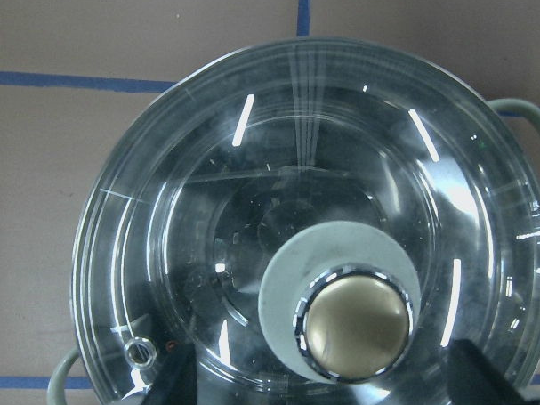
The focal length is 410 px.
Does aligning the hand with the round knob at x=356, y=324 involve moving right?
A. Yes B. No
A
